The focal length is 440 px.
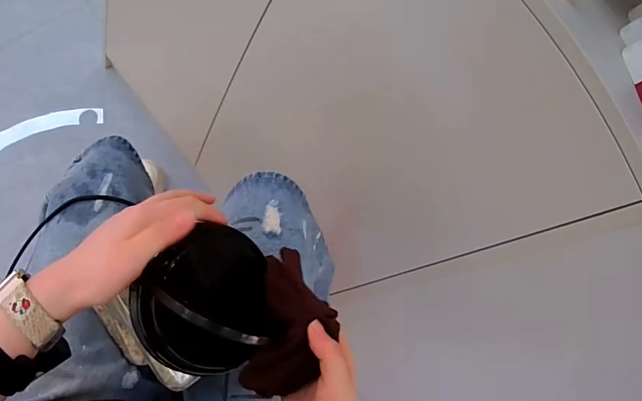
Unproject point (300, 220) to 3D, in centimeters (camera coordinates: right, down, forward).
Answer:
(-2.4, 2.4, 52.2)

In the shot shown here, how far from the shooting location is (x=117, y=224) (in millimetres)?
267

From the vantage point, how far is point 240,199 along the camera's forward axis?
0.518 meters

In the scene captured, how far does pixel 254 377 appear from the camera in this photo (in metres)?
0.300

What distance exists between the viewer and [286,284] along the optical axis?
320 mm

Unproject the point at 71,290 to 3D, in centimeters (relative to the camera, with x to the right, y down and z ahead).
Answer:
(-16.0, 5.1, 24.4)

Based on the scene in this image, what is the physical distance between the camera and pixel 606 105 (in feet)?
1.025

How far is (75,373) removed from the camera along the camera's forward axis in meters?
0.350

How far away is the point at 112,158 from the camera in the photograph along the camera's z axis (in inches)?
19.33

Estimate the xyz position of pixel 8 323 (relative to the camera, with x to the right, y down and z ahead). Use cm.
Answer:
(-19.9, 6.7, 22.0)

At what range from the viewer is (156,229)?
26.2cm

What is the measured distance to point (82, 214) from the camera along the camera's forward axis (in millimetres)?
434
